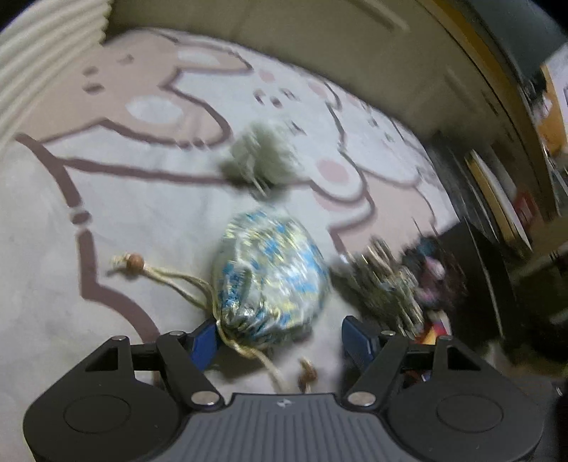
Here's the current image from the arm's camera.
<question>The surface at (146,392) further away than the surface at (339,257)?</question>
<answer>No</answer>
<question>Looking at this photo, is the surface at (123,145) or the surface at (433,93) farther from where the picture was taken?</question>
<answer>The surface at (433,93)</answer>
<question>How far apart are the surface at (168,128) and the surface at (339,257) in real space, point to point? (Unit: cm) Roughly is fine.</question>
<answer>About 20 centimeters</answer>
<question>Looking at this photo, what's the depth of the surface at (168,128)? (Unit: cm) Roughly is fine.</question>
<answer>About 21 centimeters</answer>
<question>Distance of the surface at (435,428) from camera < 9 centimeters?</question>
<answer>Yes</answer>
